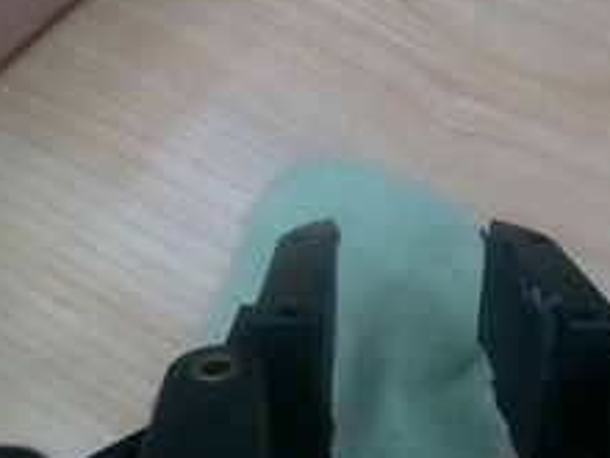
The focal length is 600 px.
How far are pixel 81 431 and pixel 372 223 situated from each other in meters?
0.09

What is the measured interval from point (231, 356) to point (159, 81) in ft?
0.50

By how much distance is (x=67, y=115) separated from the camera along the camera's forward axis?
0.659ft

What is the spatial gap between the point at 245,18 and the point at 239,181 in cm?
6.9

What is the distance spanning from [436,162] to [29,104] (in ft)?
0.44

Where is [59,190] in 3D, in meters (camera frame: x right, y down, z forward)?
(-0.073, -0.012, 0.187)

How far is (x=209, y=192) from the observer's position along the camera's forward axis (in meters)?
0.18

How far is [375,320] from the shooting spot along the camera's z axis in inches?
5.15

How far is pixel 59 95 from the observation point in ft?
0.67

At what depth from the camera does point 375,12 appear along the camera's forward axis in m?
0.21

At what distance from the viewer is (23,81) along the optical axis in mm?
209

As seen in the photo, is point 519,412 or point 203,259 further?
point 203,259

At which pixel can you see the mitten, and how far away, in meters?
(389, 373), 0.123 meters

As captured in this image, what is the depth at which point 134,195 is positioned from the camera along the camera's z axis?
0.606 feet

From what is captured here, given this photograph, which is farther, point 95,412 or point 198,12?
point 198,12

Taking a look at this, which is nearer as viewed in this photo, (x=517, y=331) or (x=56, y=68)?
(x=517, y=331)

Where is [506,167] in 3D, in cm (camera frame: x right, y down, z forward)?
(6.1, -1.9, 18.0)

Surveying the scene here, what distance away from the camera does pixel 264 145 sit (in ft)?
0.62
